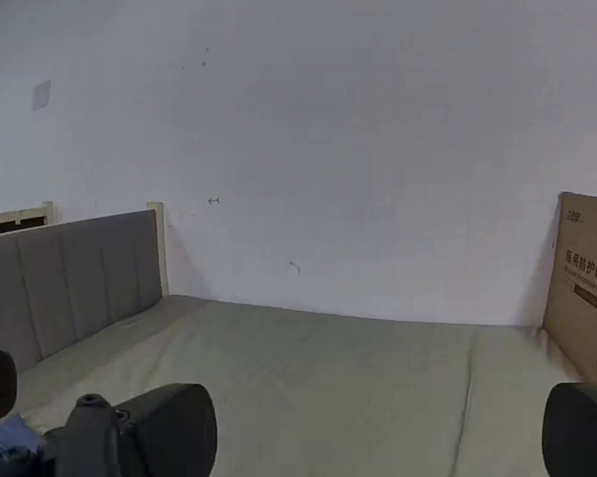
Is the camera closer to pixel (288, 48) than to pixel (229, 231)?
Yes.
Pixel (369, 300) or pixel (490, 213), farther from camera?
Pixel (369, 300).
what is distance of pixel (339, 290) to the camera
115.9 cm.
